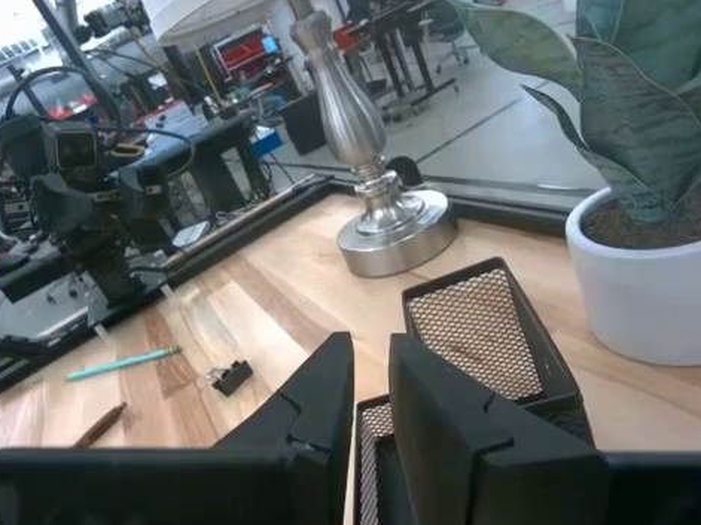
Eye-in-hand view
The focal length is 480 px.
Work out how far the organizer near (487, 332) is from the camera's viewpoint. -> 255 millimetres
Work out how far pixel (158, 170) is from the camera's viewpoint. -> 573 millimetres
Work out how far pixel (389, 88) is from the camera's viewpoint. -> 4763 millimetres
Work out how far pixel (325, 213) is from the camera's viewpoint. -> 744 millimetres
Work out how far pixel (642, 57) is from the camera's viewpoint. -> 232 millimetres
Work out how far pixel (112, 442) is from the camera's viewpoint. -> 427 millimetres
